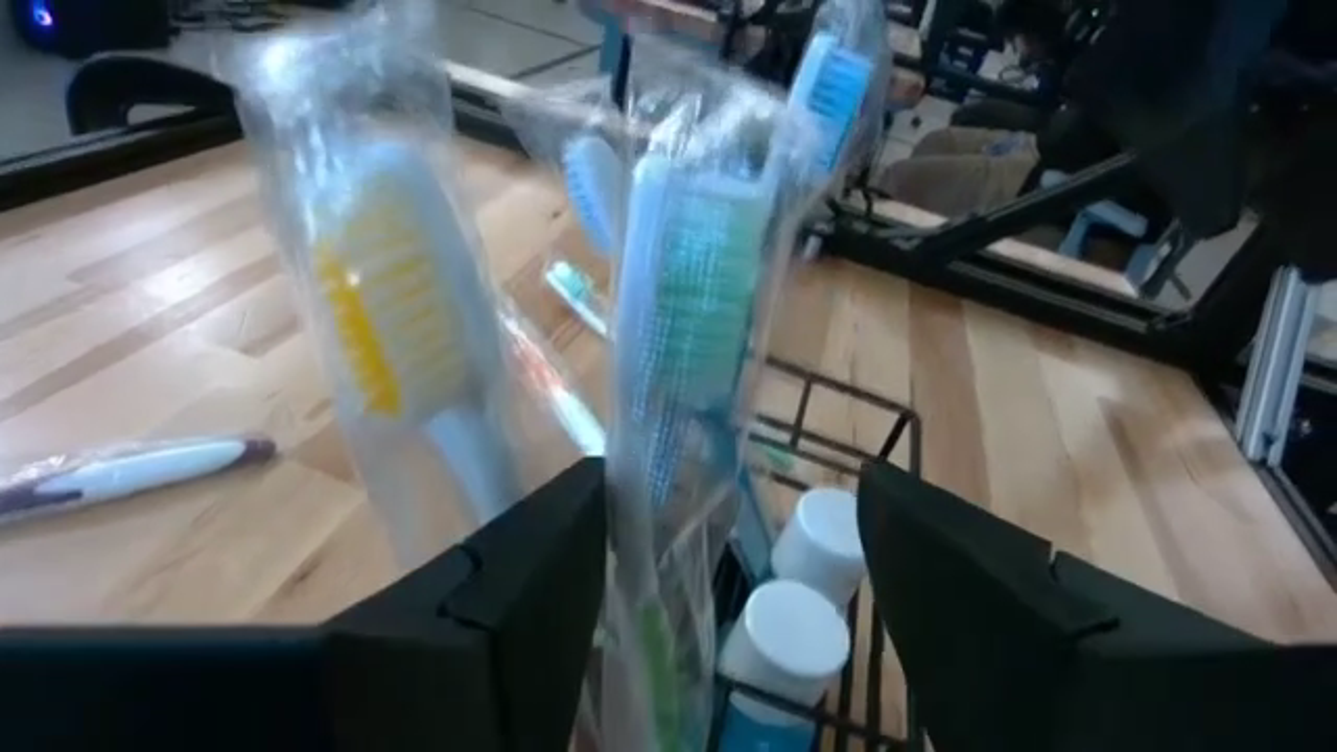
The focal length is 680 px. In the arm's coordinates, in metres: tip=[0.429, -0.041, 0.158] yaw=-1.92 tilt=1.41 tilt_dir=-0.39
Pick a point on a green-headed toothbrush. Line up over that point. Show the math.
Green-headed toothbrush: at (682, 354)
Spot straight below the gripper: (735, 499)
Error right in the picture ~ -0.015 m
Error up in the picture ~ 0.002 m
Picture right, in the arm's axes = (cos(yaw), sin(yaw)) = (cos(-1.92), sin(-1.92)) = (-0.342, -0.940)
Picture up, in the arm's axes = (-sin(yaw), cos(yaw)) = (0.940, -0.342)
Move = error right * picture right + error up * picture up = -0.015 * (-0.342, -0.940) + 0.002 * (0.940, -0.342) = (0.007, 0.013) m
Goal = tip + move = (0.429, -0.041) + (0.007, 0.013) = (0.436, -0.028) m
Distance to move = sqrt(0.007**2 + 0.013**2) = 0.015 m
Lined up to begin with (within 0.02 m)? 0.015 < 0.02, so yes
